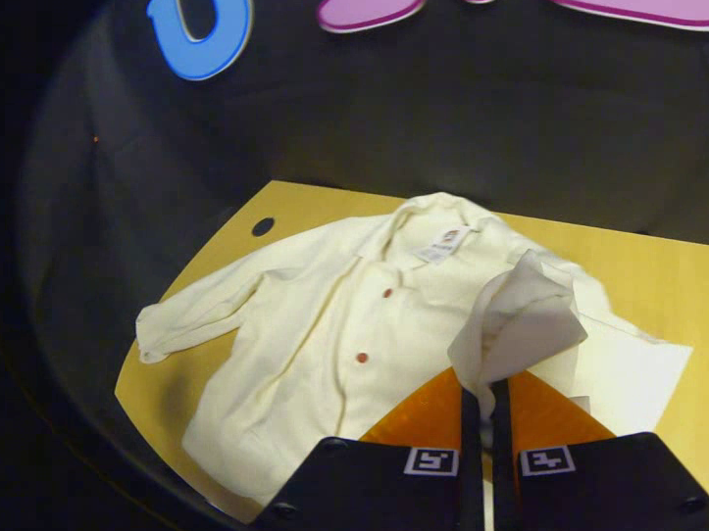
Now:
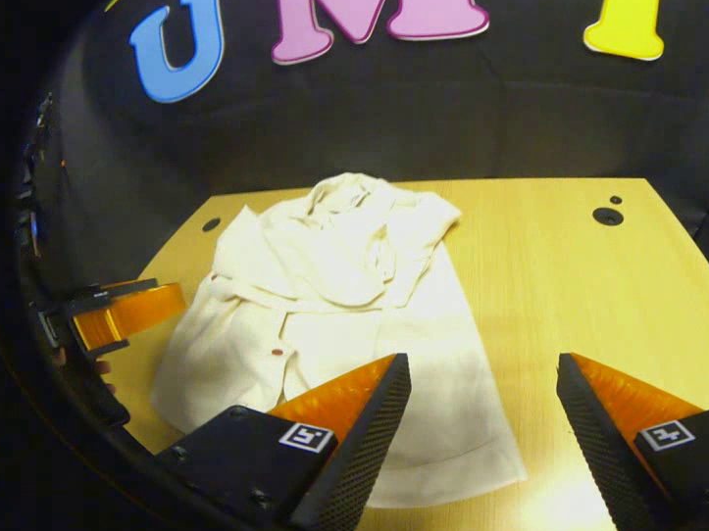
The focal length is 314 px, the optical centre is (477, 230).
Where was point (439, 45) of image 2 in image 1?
[641, 34]
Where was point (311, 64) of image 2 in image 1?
[387, 35]
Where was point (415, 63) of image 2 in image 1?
[585, 53]
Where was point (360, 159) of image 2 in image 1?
[464, 179]
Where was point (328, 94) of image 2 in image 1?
[420, 85]
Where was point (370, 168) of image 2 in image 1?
[475, 192]
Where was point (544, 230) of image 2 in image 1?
[704, 356]
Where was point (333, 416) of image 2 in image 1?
on the gripper
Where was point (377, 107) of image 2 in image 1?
[504, 116]
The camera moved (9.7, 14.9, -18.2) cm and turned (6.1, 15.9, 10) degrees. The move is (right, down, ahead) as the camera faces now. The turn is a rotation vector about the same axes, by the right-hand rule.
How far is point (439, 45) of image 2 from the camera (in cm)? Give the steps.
In image 1: (641, 34)
Lens distortion: too large to triangulate
Depth ≈ 40.2 cm
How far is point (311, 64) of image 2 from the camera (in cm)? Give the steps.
In image 1: (387, 35)
Lens distortion: too large to triangulate
Depth ≈ 40.0 cm
